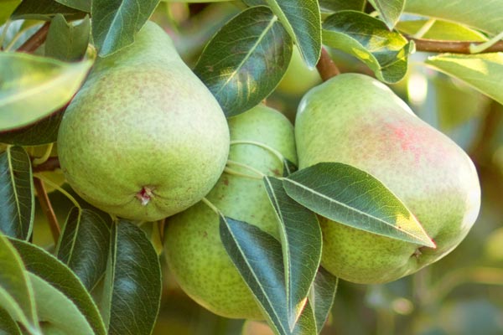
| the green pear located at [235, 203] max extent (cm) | 8.7 |
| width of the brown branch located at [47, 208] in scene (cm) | 0.5 |
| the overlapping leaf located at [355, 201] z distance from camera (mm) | 527 |
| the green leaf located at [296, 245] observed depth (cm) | 52.4 |
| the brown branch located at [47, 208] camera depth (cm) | 58.8 |
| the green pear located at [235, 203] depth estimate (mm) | 562 |
